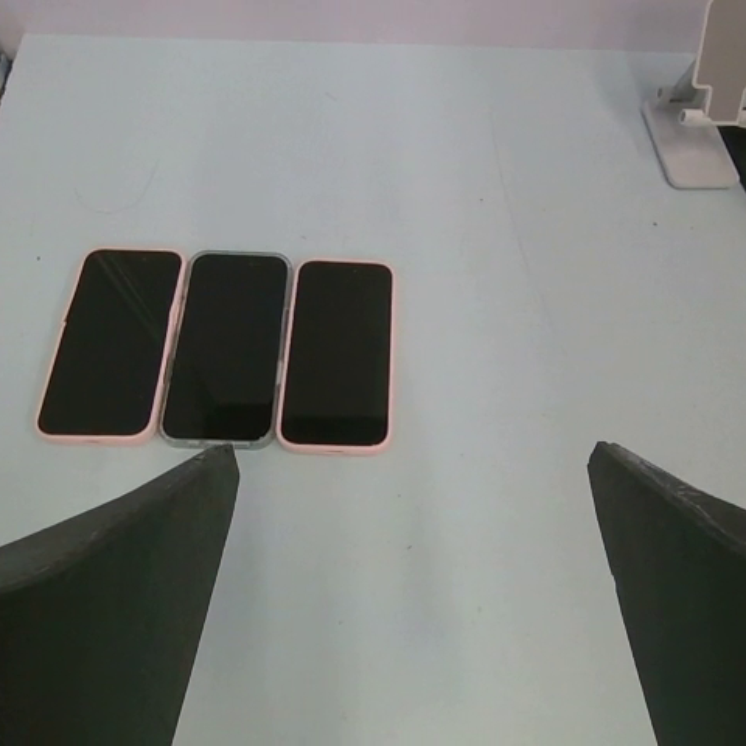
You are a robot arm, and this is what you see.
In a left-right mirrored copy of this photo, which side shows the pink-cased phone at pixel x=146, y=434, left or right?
right
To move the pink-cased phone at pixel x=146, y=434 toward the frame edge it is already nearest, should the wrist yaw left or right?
right
